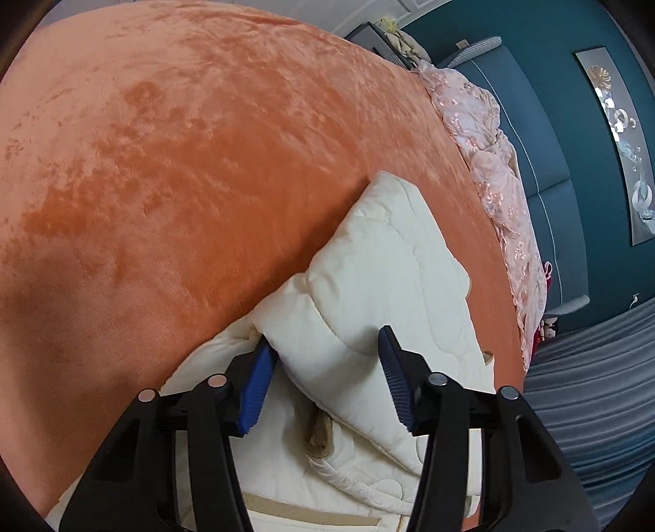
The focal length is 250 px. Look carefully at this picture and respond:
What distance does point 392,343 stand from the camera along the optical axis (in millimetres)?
106

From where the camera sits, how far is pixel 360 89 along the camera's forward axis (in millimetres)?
323

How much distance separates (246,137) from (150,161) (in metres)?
0.071

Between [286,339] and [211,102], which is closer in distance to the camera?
[286,339]

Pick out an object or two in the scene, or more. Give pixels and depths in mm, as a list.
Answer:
- cream quilted jacket (381,287): 148 mm
- orange bed cover (184,164): 118 mm

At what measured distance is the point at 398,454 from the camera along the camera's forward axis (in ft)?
0.384

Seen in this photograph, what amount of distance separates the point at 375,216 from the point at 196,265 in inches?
4.83

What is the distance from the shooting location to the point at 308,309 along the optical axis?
0.387 feet

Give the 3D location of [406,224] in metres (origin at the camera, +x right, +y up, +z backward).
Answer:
(0.064, 0.034, -0.193)

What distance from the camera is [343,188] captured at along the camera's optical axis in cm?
21.5

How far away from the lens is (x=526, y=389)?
4.141ft

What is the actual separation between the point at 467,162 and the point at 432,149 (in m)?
0.517

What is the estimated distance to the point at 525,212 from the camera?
926 mm

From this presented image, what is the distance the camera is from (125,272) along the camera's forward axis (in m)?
0.088

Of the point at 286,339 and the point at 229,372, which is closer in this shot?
the point at 229,372

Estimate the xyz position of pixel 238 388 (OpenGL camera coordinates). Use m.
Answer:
(-0.028, -0.040, -0.072)

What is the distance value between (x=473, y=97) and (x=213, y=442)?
4.400 ft
